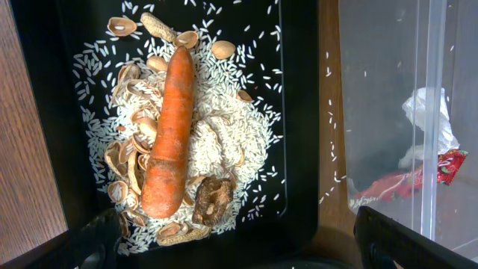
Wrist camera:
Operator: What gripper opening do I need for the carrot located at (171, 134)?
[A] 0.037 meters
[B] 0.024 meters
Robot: B
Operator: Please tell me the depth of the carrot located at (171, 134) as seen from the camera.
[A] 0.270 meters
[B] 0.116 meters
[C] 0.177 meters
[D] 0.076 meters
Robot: C
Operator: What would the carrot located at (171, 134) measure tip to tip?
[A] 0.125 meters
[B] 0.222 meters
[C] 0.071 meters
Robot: A
